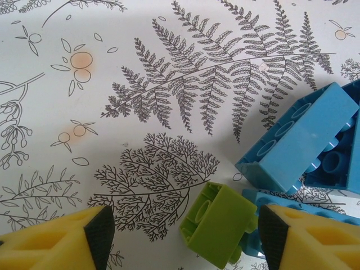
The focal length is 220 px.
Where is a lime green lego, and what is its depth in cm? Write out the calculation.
Location: (216, 225)
Edge pixels: (200, 255), (239, 194)
Apparent span = √((239 − 200)² + (255 − 194)²) = 72 px
True span ≈ 3.1 cm
Distance from the camera = focal length × true span / apparent span = 220 × 3.1 / 72 = 9.5 cm
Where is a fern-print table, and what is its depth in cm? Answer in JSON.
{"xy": [140, 84], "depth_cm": 13.4}
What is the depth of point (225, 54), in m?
0.145
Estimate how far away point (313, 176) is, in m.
0.131
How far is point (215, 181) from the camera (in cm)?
13.0
